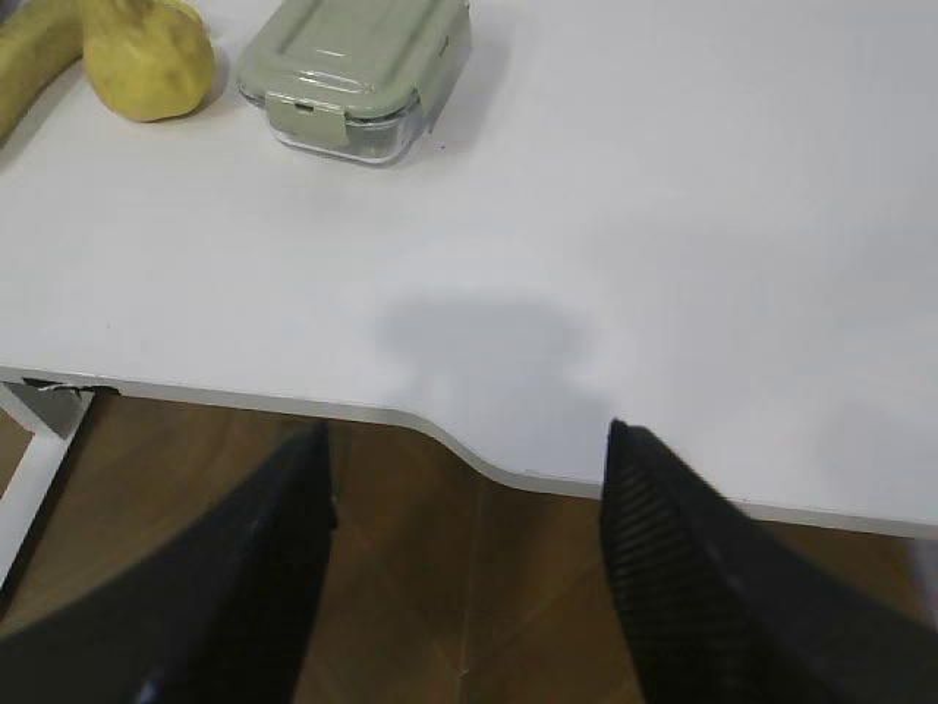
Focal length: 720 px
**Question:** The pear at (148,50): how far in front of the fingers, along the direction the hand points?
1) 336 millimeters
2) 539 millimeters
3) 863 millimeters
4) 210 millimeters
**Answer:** 1)

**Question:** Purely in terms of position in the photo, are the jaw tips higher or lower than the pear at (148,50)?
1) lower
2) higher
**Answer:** 1)

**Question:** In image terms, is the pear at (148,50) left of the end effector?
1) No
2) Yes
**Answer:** 2)

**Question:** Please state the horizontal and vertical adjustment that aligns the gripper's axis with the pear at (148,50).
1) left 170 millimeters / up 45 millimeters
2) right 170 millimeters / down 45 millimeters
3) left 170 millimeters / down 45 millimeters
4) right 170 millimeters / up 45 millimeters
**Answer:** 1)

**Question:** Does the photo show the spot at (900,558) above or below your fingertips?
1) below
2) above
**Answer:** 1)

